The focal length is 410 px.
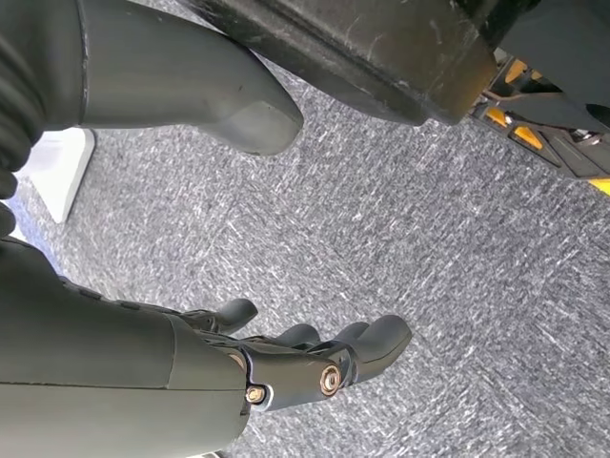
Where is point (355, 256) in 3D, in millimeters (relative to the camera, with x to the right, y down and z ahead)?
(85, 46, 701)

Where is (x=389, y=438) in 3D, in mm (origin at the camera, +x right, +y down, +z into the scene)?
(136, 338, 657)

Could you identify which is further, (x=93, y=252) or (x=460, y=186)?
(x=93, y=252)

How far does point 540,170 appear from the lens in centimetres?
52.9

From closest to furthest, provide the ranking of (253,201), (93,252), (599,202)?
(599,202) < (253,201) < (93,252)

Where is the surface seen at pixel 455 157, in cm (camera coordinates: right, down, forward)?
(21.7, -10.3, 59.8)

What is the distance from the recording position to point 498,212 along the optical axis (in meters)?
0.560

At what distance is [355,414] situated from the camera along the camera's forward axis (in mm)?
694

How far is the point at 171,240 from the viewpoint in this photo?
103.6 centimetres

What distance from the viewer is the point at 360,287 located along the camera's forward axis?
693 millimetres

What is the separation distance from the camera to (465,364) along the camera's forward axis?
58.5 cm

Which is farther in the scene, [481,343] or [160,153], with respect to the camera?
[160,153]

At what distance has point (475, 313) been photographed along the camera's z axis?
57.9cm

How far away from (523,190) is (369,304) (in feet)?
0.948

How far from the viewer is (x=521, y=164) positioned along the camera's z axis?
1.780 feet

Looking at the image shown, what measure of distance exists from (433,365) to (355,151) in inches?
14.37

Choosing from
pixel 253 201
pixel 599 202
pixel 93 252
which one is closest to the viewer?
pixel 599 202

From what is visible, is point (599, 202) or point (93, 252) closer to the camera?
point (599, 202)

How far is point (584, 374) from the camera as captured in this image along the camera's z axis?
50.1cm

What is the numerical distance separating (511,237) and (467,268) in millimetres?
73

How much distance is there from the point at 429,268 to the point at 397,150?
192 millimetres

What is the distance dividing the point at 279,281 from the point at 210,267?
215 millimetres

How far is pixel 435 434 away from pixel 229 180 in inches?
24.55
